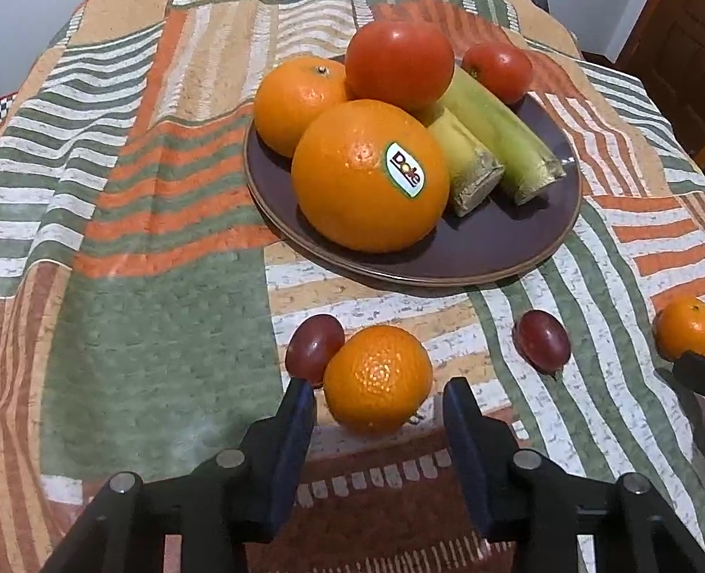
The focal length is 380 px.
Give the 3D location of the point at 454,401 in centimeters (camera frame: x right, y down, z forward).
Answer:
(2.8, 3.2, 9.9)

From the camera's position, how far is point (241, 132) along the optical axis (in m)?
0.201

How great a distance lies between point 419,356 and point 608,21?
228.2cm

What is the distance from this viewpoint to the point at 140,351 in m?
0.145

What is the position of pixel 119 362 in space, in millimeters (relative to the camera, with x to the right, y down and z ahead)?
(-104, 33, 141)

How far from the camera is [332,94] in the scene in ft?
0.542

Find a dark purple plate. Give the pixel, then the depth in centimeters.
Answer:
(502,259), 16.0 centimeters

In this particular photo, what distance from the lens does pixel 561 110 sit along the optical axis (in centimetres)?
23.5

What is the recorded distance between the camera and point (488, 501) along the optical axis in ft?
0.208

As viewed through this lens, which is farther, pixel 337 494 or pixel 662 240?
pixel 662 240

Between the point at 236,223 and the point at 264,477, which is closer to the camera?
the point at 264,477

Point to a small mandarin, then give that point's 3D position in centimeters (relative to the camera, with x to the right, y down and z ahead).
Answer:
(378, 378), at (0.8, 2.8, 11.1)

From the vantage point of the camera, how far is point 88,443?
0.373 feet

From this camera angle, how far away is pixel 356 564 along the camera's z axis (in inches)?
4.07

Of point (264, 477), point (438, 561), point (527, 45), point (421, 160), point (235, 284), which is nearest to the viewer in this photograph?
point (264, 477)

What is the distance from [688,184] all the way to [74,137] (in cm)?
49.9

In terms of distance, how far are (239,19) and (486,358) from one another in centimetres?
35.0

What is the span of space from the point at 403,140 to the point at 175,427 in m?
0.141

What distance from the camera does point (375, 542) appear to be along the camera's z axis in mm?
107
